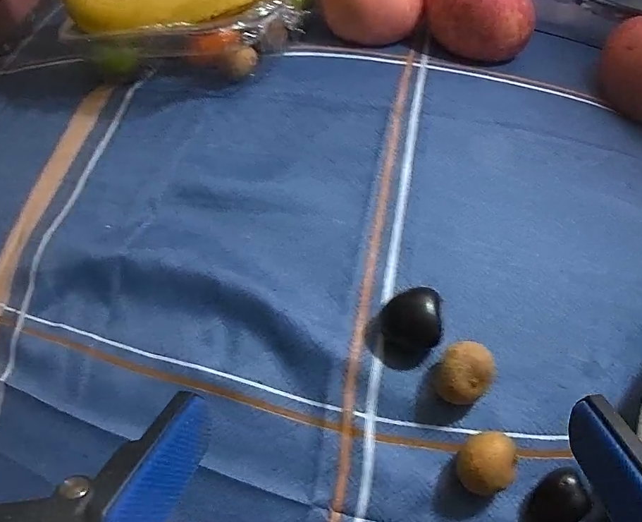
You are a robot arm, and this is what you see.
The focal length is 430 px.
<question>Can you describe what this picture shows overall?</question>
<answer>A gripper with blue-padded jaws is held over a blue cloth with white and orange-brown stripes. Small round brown items and shiny black ones lie near the jaws. Along the far edge are reddish-pink round fruit and a clear plastic container with something yellow and other colourful items.</answer>
<question>depth from camera for the blue checked cloth seen at <238, 209>
Say it as you would aloud.</question>
<answer>twenty-two centimetres</answer>
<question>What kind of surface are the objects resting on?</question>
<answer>A striped blue cloth</answer>
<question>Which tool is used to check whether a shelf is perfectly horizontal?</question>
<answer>A spirit level</answer>
<question>Check whether the distance from the camera to the brown fruit seen at <465, 372> is below 6.6 centimetres.</question>
<answer>no</answer>
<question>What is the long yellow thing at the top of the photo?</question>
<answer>It looks like a banana, with a clear plastic container around or beneath it.</answer>
